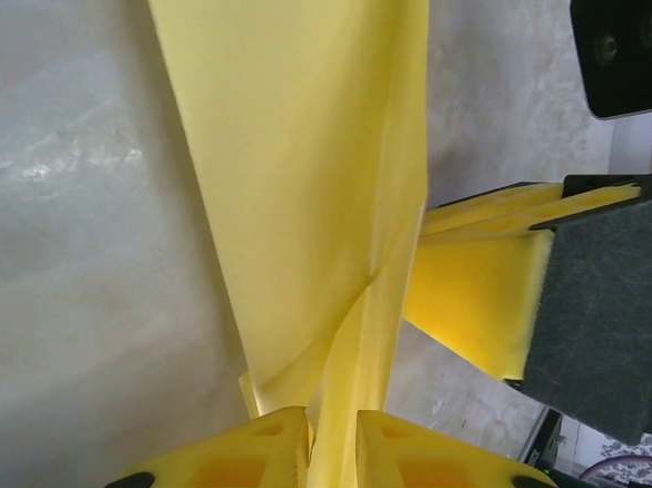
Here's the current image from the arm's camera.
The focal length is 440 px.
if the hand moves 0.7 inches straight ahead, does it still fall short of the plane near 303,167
Yes.
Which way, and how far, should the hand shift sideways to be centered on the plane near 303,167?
0.3 inches to the left.
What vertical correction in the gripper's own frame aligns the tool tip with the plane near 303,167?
2.0 inches up.
